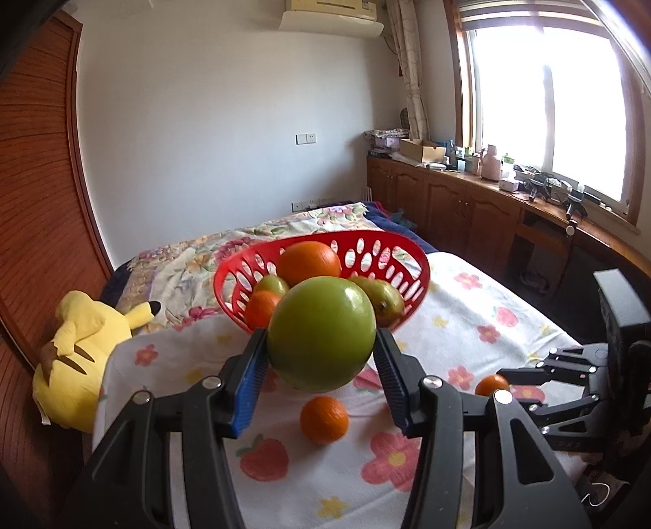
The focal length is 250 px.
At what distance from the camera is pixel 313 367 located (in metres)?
0.090

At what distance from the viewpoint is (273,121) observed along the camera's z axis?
5.540 ft

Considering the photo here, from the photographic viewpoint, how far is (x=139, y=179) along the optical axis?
4.805 ft

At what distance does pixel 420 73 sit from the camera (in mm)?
1494

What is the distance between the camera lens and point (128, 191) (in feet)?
4.789

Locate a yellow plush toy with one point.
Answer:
(77, 346)

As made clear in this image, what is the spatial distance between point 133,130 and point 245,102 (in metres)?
0.914

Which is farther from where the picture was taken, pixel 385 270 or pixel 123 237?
pixel 123 237

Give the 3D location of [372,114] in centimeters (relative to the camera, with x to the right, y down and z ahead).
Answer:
(44.6, -142.3, 193.3)

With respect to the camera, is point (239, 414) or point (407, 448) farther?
point (407, 448)

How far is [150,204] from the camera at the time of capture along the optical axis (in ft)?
5.259

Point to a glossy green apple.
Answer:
(321, 331)

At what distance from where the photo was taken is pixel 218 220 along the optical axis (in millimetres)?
1918

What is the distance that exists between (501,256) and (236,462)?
4.838ft

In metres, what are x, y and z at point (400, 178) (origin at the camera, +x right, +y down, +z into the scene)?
(0.604, -0.720, 1.819)

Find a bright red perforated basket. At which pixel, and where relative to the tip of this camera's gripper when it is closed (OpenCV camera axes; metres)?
(390, 260), offset (0.091, -0.048, 0.201)

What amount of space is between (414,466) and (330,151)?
2.189 m

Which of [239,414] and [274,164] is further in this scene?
[274,164]

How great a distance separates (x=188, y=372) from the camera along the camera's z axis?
262mm

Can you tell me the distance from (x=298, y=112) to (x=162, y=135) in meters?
1.095
